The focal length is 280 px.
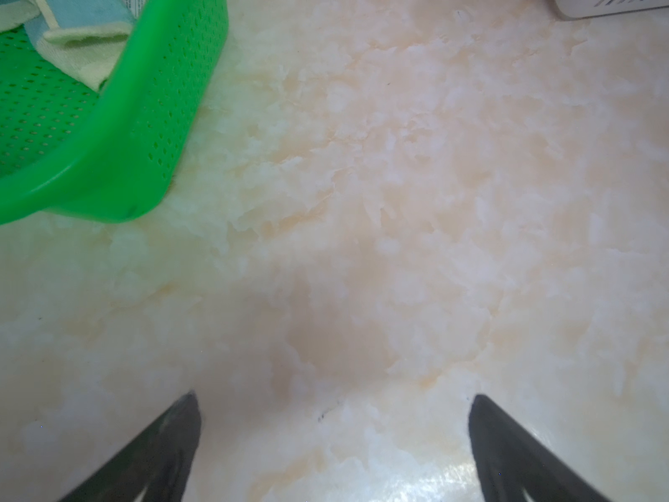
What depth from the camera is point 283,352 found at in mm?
181

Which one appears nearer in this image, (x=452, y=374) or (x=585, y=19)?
(x=452, y=374)

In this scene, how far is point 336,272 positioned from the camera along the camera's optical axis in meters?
0.194

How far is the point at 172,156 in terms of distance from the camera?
192 mm

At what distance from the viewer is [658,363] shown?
18.6 centimetres

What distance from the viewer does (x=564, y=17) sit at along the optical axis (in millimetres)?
254

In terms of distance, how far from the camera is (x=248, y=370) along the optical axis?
0.583ft

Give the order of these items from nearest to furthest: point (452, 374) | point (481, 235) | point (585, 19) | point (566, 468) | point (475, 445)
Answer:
point (566, 468)
point (475, 445)
point (452, 374)
point (481, 235)
point (585, 19)

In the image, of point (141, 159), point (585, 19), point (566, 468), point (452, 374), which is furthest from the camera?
point (585, 19)

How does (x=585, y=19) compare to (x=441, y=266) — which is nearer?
(x=441, y=266)

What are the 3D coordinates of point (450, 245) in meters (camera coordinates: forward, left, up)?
(0.201, -0.083, 0.004)

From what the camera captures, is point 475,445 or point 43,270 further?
point 43,270

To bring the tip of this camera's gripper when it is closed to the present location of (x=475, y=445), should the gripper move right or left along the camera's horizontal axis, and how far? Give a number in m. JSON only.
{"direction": "right", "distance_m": 0.047}

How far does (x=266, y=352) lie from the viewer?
0.181 m

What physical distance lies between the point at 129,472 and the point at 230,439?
0.120 meters

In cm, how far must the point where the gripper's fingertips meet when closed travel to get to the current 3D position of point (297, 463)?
10.0

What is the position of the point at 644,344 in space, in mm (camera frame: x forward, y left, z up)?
(188, -205, -58)

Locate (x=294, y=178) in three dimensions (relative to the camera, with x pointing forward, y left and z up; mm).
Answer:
(211, 31, 51)

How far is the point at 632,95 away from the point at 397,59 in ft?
0.652

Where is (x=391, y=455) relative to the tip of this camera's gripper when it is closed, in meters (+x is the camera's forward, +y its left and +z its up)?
(0.074, -0.036, -0.063)

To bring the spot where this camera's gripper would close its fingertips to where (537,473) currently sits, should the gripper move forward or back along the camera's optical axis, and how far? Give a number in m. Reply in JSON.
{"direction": "back", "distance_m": 0.030}

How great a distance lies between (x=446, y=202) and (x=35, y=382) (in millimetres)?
292

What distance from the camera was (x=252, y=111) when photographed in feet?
0.736

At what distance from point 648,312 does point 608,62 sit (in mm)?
200

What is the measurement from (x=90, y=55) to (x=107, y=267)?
147 mm

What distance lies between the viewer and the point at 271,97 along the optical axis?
228 millimetres

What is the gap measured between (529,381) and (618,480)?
0.067 meters
